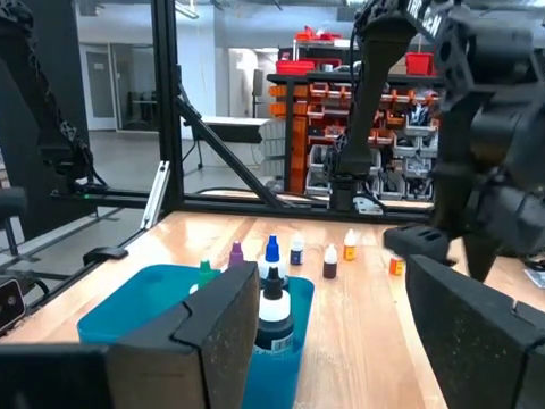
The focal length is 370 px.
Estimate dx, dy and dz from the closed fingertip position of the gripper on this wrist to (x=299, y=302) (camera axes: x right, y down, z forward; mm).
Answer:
(8, 76, 246)

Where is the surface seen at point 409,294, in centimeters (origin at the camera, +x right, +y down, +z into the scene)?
(3.9, 2.6, 10.1)

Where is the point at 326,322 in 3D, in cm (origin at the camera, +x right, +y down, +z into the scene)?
(6.3, 13.7, 42.5)

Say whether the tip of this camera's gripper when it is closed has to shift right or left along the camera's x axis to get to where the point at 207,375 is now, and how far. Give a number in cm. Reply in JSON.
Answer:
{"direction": "left", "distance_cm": 2.9}

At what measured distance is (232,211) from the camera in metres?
0.81

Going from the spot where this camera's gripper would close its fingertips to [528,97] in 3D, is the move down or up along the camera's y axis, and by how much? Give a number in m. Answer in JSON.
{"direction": "up", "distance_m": 0.104}

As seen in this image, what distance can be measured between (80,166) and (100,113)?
181.31 inches

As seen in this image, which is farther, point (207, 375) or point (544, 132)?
point (544, 132)

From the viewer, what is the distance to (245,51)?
477.8 cm

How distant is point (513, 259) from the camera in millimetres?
585

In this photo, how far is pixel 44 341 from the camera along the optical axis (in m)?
0.39

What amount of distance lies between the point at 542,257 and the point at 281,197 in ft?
1.75

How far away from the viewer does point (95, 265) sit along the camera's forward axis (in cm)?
57.1

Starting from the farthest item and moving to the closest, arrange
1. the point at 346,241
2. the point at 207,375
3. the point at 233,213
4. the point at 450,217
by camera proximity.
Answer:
the point at 233,213, the point at 346,241, the point at 450,217, the point at 207,375

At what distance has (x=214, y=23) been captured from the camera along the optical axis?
185.57 inches

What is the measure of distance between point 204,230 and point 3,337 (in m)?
0.36

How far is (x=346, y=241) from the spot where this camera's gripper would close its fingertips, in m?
0.52

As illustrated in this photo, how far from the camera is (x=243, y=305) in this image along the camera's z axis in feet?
0.27

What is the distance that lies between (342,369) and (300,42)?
11.377 feet

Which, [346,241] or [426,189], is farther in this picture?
[426,189]

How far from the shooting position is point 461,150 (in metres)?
0.33

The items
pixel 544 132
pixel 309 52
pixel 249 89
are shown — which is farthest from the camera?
pixel 249 89

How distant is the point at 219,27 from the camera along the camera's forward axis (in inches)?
185.86

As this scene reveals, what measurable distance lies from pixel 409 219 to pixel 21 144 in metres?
2.75

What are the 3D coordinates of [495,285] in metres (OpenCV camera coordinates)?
(0.319, 0.116, 0.500)

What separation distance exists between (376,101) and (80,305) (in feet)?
1.72

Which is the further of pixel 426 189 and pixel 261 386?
pixel 426 189
